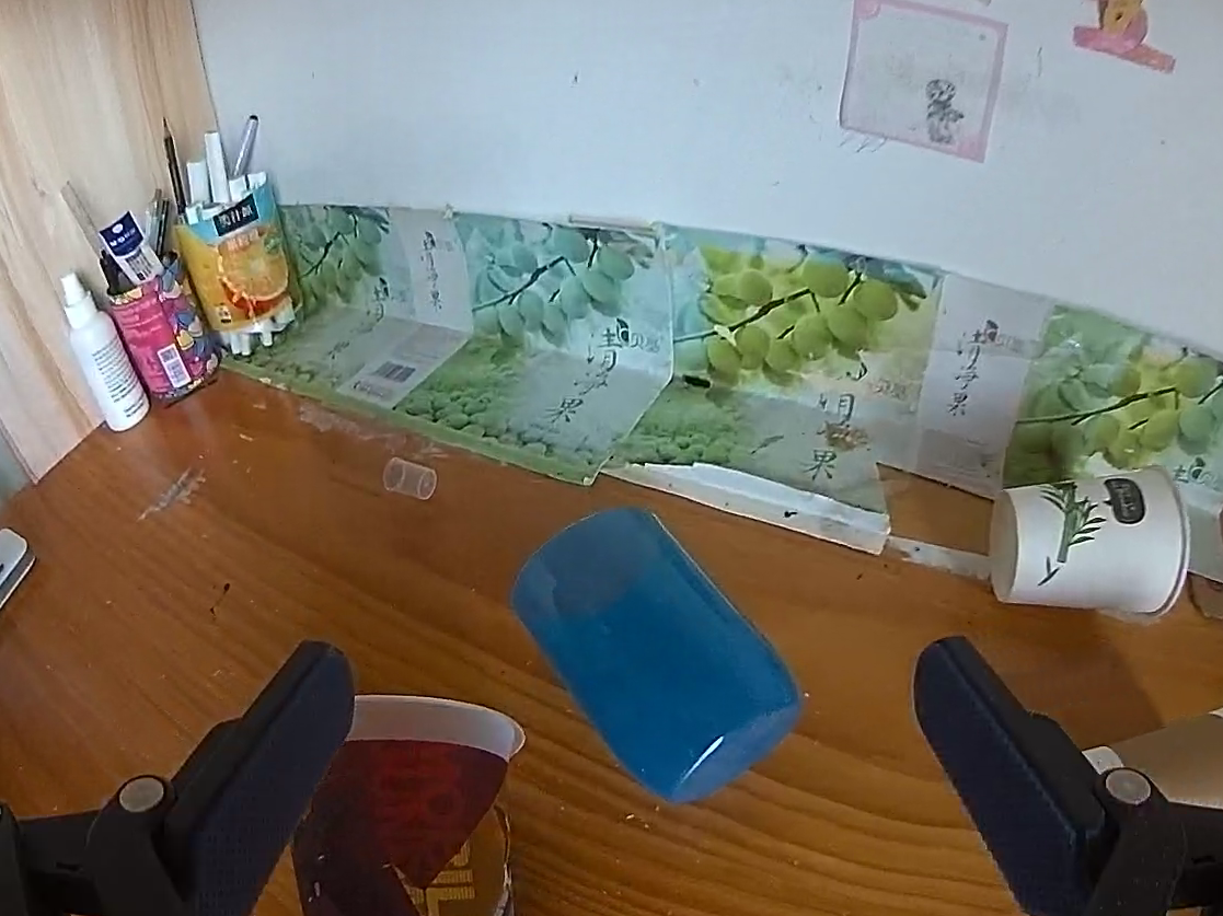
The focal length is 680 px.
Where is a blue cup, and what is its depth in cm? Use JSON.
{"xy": [683, 691], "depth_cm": 21.0}
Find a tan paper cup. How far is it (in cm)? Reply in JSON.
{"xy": [404, 834], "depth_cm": 15.2}
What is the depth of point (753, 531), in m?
0.326
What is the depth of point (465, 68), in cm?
34.9
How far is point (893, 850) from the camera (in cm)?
20.1
